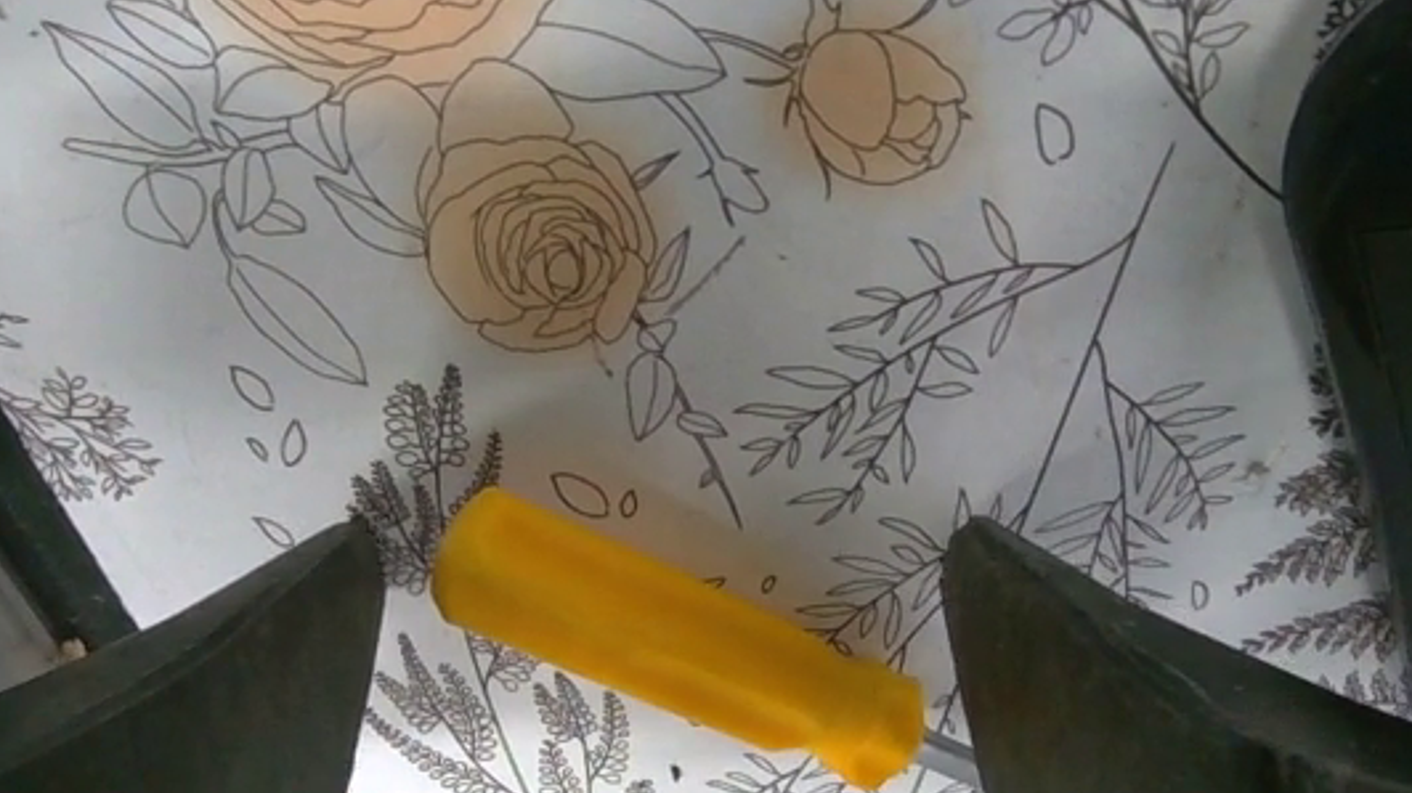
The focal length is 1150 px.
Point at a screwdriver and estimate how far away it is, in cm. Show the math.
Location: (548, 587)
Endpoints: (684, 716), (738, 598)
Apparent size = sqrt((738 - 684)^2 + (716 - 598)^2) = 130 px
Actual size ≈ 1.7 cm
Depth = focal length * actual size / apparent size = 1150 * 1.7 / 130 = 15.0 cm
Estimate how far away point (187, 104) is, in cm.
12.3
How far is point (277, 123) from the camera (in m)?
0.124
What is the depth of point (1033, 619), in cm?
11.3
